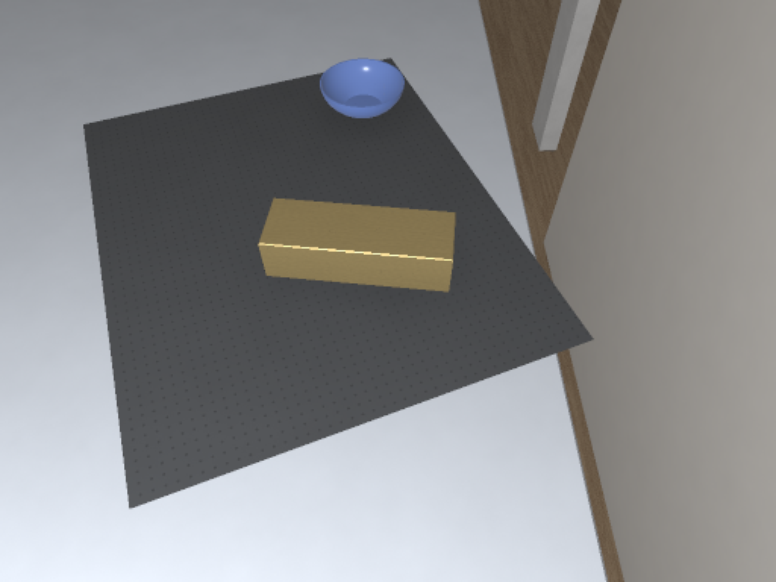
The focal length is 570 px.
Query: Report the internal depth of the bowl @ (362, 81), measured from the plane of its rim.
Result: 1.2 in
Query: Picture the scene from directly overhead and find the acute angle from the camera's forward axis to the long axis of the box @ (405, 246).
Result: 84°
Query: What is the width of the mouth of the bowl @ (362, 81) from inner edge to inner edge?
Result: 3.4 in
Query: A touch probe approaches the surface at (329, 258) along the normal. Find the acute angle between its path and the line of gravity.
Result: 89°
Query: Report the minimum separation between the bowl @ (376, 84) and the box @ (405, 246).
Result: 5.8 in
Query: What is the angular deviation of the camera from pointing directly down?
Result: 37°
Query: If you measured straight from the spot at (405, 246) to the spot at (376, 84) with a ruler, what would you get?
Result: 10.8 in
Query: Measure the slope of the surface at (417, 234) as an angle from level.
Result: 0°
